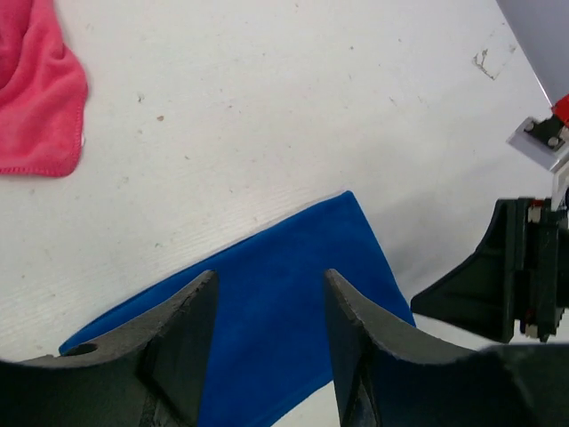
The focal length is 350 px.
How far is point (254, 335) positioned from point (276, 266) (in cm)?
6.7

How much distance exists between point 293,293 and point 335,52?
0.290 m

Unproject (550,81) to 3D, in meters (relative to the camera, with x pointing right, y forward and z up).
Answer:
(0.411, 0.540, 0.213)

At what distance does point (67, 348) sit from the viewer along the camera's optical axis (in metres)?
0.276

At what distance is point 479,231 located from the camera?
1.399ft

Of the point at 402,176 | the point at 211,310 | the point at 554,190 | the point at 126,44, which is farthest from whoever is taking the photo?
the point at 402,176

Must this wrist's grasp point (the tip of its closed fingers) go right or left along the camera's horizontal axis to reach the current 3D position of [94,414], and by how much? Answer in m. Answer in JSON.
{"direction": "left", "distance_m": 0.023}

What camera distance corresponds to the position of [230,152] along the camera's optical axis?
35.3 cm

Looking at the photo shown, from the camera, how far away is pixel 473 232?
1.387ft

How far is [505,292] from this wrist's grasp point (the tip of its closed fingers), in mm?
184

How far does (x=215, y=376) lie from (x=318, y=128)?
0.895ft

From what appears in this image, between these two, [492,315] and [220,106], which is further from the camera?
[220,106]

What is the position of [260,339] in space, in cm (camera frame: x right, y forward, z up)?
(-2.7, 32.0, -11.4)

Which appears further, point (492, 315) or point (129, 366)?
point (492, 315)

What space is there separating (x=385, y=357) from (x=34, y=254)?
322 millimetres

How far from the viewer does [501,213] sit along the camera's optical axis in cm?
24.2

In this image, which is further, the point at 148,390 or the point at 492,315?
the point at 492,315

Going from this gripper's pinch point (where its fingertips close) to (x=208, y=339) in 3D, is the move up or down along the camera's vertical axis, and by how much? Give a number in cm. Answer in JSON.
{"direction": "down", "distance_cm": 2.0}

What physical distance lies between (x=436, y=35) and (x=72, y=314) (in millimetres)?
541

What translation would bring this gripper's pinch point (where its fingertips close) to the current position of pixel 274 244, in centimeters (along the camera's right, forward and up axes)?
(-0.8, 19.4, -0.3)

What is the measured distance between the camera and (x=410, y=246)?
1.287 feet

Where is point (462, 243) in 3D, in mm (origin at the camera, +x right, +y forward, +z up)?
(208, 415, -32)

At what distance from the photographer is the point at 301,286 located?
0.342 meters

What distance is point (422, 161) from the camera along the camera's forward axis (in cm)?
42.2

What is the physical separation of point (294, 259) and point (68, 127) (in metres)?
0.241

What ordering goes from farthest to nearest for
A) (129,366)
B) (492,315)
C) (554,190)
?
(492,315)
(554,190)
(129,366)

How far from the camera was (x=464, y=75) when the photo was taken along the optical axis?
475mm
